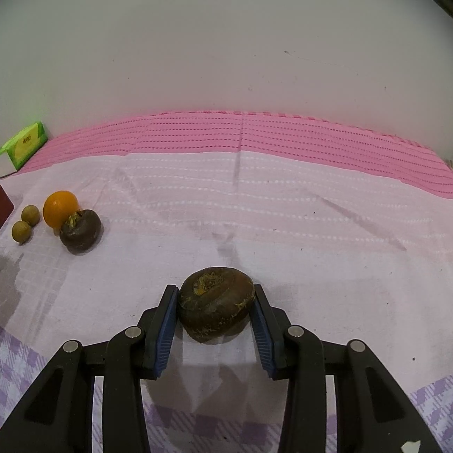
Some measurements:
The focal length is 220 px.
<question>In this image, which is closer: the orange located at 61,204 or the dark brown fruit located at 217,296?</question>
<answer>the dark brown fruit</answer>
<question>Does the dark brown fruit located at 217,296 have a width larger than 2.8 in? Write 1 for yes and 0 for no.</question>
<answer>0</answer>
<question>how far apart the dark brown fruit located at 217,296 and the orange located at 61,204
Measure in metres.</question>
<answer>approximately 0.155 m</answer>
